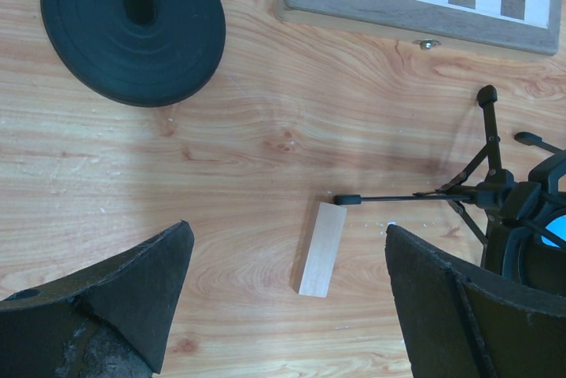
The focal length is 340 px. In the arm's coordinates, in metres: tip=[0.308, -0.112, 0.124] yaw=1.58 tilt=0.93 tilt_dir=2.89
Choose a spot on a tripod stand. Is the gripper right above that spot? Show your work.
Tripod stand: pixel (555, 267)
Going straight down, the gripper lands at: (236, 212)
Gap right in the image ≈ 0.153 m
Gap up in the image ≈ -0.022 m
Image right, in the arm's axes = (cos(yaw), sin(yaw)) = (cos(1.58), sin(1.58)) = (-0.009, 1.000)
Image up, in the arm's axes = (-sin(yaw), cos(yaw)) = (-1.000, -0.009)
Move = gap right × image right + gap up × image up = 0.153 × (-0.009, 1.000) + (-0.022) × (-1.000, -0.009) = (0.021, 0.153) m
New position = tip + move = (0.308, -0.112) + (0.021, 0.153) = (0.329, 0.041) m
Length of the move = √(0.021² + 0.153²) = 0.154 m
Lined up (within 0.02 m)? 0.154 ≥ 0.02, so no
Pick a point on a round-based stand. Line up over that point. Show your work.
Round-based stand: pixel (138, 47)
Going straight down, the gripper lands at: (236, 212)
Gap right in the image ≈ -0.068 m
Gap up in the image ≈ 0.107 m
Image right, in the arm's axes = (cos(yaw), sin(yaw)) = (cos(1.58), sin(1.58)) = (-0.009, 1.000)
Image up, in the arm's axes = (-sin(yaw), cos(yaw)) = (-1.000, -0.009)
Move = gap right × image right + gap up × image up = -0.068 × (-0.009, 1.000) + 0.107 × (-1.000, -0.009) = (-0.106, -0.069) m
New position = tip + move = (0.308, -0.112) + (-0.106, -0.069) = (0.202, -0.181) m
Length of the move = √((-0.106)² + (-0.069)²) = 0.126 m
Lined up before the move (within 0.02 m)? 0.126 ≥ 0.02, so no
